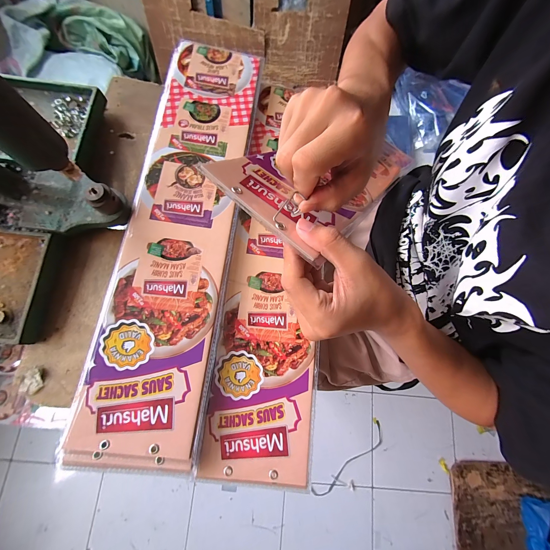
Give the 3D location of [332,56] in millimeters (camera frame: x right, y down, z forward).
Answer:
(271, -1026, 1156)

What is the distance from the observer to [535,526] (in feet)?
3.05

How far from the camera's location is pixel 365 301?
19.2 centimetres

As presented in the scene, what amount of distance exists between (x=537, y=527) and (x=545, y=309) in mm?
1421

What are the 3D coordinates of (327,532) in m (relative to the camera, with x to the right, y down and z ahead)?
(0.186, 0.907, 0.866)

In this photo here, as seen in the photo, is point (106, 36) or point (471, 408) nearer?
point (471, 408)

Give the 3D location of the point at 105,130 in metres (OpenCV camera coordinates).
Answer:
(-0.253, -0.215, 0.367)

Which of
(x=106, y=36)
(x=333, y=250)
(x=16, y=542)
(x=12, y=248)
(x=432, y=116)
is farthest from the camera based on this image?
(x=432, y=116)

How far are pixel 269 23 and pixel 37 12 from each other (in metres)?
0.90

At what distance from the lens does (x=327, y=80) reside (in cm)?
124.2

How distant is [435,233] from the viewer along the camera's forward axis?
10.71 inches

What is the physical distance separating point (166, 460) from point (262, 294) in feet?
0.67

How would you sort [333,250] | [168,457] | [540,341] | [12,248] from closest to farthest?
[333,250]
[540,341]
[168,457]
[12,248]

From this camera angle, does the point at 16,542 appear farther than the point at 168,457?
Yes

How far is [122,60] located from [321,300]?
4.779 feet

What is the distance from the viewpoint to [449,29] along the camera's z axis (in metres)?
0.24

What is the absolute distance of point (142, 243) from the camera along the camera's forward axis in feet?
1.01

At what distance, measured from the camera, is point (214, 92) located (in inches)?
15.03

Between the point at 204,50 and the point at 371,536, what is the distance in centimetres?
147.5

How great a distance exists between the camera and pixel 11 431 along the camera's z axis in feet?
2.96

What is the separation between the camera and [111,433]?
0.831ft

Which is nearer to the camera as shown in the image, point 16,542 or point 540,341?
point 540,341

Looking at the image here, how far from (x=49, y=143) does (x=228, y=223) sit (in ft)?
0.59
